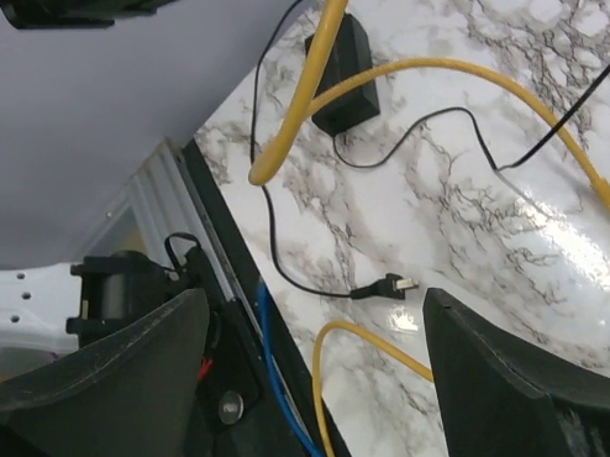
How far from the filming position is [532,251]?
1.111 feet

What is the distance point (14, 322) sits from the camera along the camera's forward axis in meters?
0.363

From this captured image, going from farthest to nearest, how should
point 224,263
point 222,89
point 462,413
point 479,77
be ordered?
point 222,89 > point 224,263 > point 479,77 > point 462,413

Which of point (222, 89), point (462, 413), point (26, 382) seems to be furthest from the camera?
point (222, 89)

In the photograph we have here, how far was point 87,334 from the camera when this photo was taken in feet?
1.216

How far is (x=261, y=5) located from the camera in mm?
589

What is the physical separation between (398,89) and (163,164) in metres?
0.344

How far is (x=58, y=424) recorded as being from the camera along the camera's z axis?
0.071m

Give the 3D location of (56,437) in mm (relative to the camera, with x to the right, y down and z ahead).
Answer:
(-36, 30, 71)

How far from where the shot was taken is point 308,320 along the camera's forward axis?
0.440 meters

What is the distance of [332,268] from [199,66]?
331mm

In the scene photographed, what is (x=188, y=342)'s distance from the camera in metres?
0.131

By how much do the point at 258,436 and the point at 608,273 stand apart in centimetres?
31.2

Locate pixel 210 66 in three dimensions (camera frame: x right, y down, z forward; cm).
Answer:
(-11.8, -20.3, 61.7)

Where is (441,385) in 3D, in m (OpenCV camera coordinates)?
(0.036, 0.042, 0.125)

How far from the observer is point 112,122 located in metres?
0.620

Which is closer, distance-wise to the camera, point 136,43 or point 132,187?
point 136,43

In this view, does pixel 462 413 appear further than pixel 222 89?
No

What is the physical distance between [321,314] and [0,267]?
510 millimetres

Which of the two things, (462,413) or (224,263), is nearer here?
(462,413)

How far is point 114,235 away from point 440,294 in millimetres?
614

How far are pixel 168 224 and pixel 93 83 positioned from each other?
183 millimetres

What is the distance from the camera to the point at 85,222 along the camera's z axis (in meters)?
0.705
